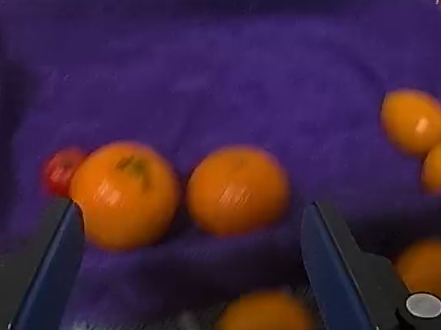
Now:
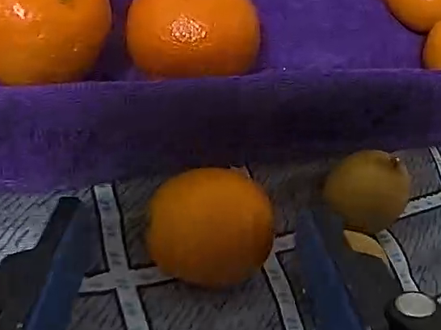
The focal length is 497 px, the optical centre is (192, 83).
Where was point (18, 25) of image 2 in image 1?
[115, 211]
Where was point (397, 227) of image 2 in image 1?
hidden
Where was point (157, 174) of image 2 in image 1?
[225, 299]
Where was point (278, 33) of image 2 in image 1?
[304, 182]
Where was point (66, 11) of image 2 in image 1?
[148, 197]
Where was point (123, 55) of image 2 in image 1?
[188, 215]
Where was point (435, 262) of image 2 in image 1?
out of view
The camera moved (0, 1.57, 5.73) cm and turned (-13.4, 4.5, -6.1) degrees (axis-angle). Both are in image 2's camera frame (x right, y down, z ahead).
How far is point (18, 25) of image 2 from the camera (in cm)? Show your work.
Match in image 1: (115, 211)
Lens distortion: too large to triangulate
Estimated depth: about 12.6 cm
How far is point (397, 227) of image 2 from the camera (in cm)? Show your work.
Match in image 1: hidden, so can't triangulate
Estimated depth: about 15.3 cm
